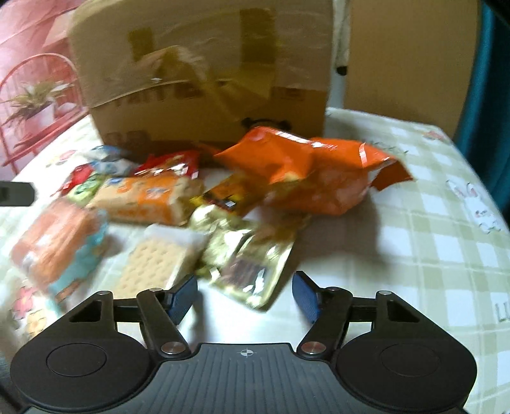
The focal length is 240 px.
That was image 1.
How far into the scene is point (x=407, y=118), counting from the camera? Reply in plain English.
Point (x=407, y=118) sits about 0.47 meters away.
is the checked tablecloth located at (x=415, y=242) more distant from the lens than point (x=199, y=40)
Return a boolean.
true
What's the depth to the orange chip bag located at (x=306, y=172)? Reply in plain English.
Maybe 0.14 meters.
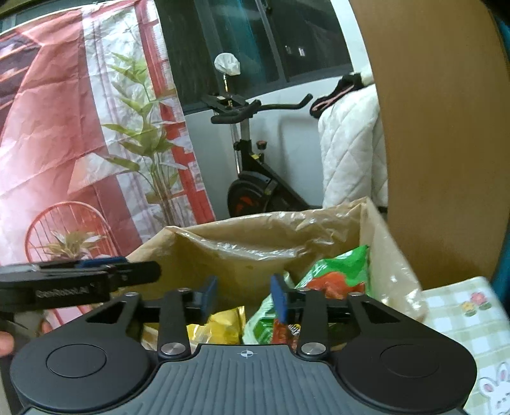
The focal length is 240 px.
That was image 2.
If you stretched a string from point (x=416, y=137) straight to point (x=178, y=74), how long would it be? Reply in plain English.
It's about 1.66 meters.
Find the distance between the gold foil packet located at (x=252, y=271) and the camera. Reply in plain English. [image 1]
0.17 meters from the camera.
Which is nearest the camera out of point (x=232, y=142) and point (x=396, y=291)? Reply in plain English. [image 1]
Should be point (x=396, y=291).
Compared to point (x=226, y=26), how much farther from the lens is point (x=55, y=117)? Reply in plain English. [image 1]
Approximately 0.55 meters.
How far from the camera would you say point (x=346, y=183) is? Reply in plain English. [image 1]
Around 0.14 meters.
